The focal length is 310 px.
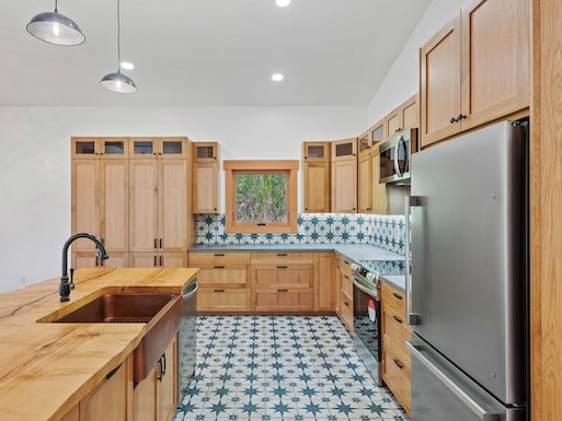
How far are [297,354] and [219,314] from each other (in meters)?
1.43

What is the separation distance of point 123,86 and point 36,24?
80 cm

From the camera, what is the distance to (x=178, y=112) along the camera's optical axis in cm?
460

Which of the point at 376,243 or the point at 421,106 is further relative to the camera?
the point at 376,243

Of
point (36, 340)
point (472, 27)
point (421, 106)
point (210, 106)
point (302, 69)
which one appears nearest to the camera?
point (36, 340)

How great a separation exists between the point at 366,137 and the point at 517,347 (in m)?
3.08

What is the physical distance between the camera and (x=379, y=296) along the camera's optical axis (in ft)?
8.28

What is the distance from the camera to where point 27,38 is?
316 centimetres

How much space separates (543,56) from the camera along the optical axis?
1.10 m

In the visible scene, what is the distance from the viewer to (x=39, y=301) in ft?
5.33

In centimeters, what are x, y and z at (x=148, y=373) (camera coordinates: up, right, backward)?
(-74, -61, -138)

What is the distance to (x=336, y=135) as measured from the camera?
4.77m

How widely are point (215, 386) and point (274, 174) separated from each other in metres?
3.06

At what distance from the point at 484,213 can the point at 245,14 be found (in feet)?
8.95

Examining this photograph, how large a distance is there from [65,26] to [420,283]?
2.48 metres

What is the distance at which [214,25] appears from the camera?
3.05 meters

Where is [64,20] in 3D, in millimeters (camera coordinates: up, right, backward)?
(1116, -1273, -1753)

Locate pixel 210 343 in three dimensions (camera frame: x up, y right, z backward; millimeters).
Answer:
(-1411, -750, -3258)

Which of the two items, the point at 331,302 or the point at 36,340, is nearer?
the point at 36,340

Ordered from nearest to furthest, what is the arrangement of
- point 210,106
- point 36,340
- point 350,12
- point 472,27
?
point 36,340, point 472,27, point 350,12, point 210,106

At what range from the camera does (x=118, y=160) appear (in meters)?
3.99

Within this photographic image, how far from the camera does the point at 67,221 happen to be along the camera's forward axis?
14.6 ft

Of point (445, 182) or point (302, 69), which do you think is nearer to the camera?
point (445, 182)
